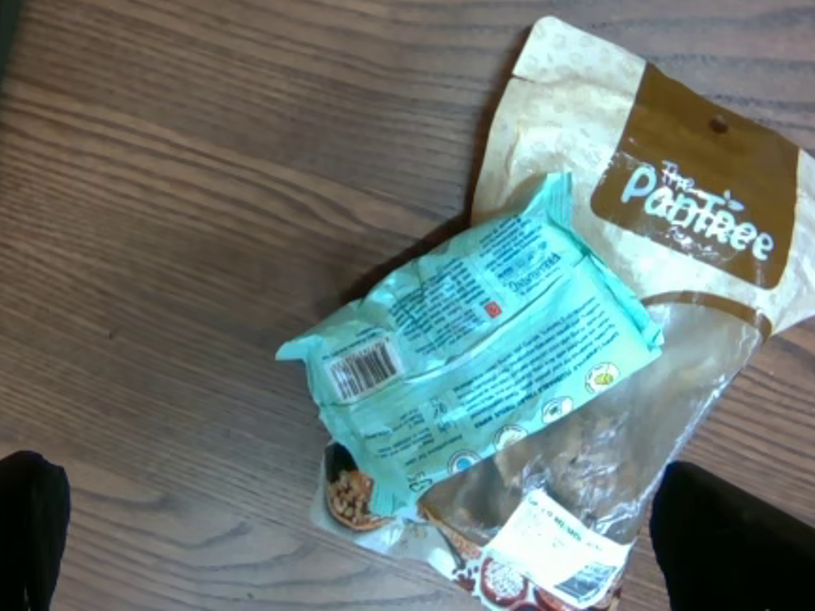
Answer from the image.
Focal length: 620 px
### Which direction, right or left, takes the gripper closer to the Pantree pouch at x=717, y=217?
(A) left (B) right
(B)

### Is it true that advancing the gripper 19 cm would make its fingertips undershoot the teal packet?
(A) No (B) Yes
(A)

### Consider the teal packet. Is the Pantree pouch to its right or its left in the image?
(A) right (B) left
(A)

